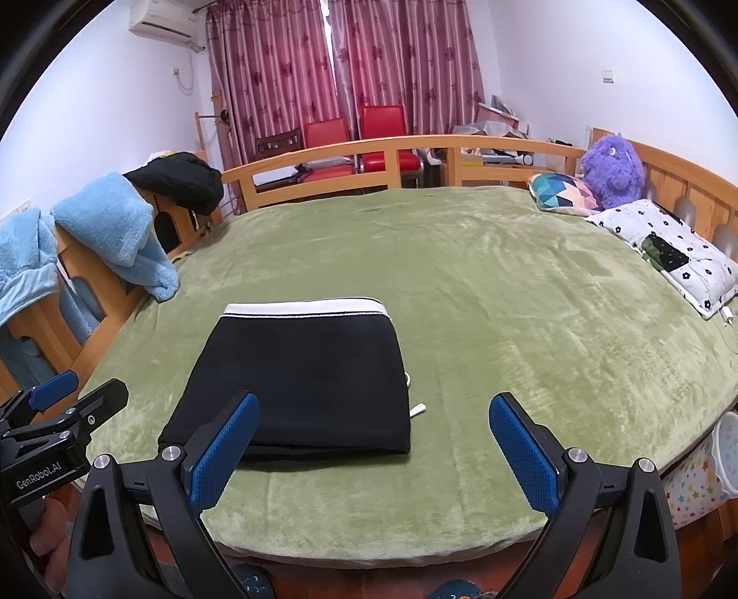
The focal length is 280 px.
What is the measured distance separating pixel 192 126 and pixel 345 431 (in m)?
2.462

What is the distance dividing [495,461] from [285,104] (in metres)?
2.698

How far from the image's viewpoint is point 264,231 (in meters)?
0.989

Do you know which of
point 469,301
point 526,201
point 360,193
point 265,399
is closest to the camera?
point 265,399

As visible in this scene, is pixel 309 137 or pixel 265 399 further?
pixel 309 137

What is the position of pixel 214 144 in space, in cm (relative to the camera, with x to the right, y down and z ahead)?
(-152.7, -161.5, 203.6)

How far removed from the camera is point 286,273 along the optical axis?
0.701 metres

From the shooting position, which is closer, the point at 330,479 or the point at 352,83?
the point at 330,479

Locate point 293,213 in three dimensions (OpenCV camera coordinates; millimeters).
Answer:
(-332, -408, 1074)

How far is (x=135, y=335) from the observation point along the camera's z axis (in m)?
0.561

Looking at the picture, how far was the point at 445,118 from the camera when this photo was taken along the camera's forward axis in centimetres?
205.8

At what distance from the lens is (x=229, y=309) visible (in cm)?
47.1

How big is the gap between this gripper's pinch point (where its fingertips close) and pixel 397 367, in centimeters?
23.0

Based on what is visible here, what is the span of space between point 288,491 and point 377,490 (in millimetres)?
105

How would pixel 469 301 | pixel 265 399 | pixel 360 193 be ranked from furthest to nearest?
pixel 360 193 > pixel 469 301 > pixel 265 399

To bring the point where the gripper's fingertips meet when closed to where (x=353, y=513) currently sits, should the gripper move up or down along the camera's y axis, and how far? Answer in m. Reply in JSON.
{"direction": "down", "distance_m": 0.180}

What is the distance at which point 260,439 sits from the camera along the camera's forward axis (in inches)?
10.95

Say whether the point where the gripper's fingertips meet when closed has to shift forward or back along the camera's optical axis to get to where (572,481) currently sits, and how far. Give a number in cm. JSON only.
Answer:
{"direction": "back", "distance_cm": 7.4}

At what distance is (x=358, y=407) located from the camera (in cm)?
31.6

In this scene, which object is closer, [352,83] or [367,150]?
[367,150]

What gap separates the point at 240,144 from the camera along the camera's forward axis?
2.045m

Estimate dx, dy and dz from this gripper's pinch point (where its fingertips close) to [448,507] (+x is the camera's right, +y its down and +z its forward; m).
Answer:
(0.078, 0.172, 0.119)

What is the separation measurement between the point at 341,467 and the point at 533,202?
1188 mm

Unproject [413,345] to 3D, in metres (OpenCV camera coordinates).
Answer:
(0.061, 0.050, 0.452)

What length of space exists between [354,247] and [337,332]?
42.6 cm

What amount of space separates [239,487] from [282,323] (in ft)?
0.836

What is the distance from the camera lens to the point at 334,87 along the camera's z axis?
5.962ft
